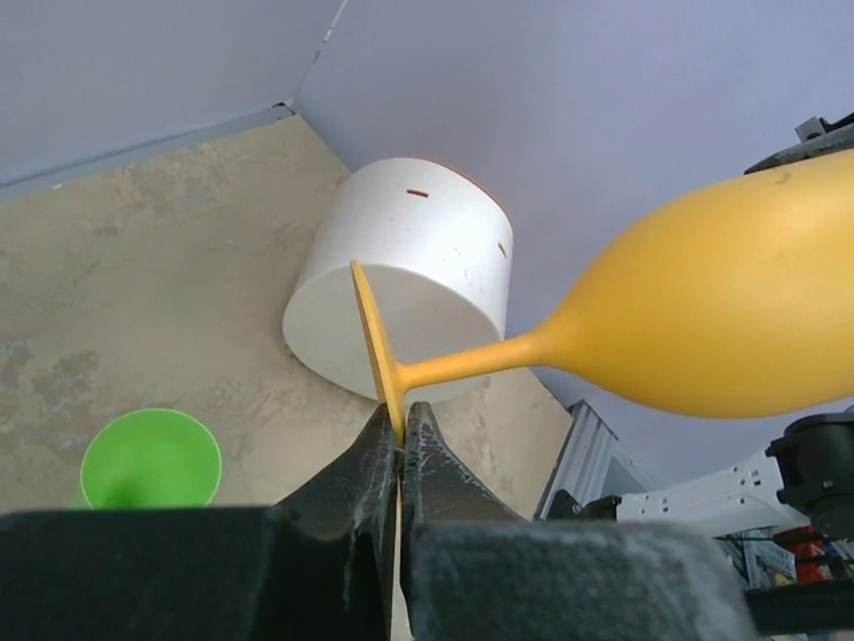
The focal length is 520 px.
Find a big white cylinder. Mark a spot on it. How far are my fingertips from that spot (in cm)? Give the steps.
Where the fingertips would meet: pixel (404, 412), depth: about 14.8 cm
Big white cylinder: pixel (429, 234), depth: about 50.2 cm
Ahead = object depth - fingertip depth = 50.2 - 14.8 = 35.4 cm
Right of the fingertips: about 0.4 cm
Down from the fingertips: about -11.2 cm
Total distance = sqrt(ahead^2 + right^2 + down^2) = sqrt(35.4^2 + 0.4^2 + (-11.2)^2) = 37.1 cm
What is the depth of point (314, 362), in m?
0.607
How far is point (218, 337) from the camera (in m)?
0.590
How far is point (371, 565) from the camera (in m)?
0.071
